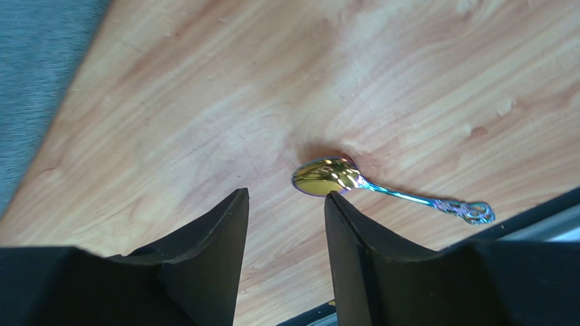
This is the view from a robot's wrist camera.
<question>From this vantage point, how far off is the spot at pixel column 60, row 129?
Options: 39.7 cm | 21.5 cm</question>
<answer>21.5 cm</answer>
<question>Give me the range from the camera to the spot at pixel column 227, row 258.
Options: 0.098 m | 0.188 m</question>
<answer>0.098 m</answer>
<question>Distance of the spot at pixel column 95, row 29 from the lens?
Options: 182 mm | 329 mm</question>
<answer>182 mm</answer>
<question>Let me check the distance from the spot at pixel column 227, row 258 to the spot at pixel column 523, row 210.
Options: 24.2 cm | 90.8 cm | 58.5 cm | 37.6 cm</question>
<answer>24.2 cm</answer>
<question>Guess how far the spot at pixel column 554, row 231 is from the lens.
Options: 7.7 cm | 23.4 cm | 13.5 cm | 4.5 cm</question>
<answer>23.4 cm</answer>
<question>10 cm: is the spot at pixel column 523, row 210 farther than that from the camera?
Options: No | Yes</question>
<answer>Yes</answer>
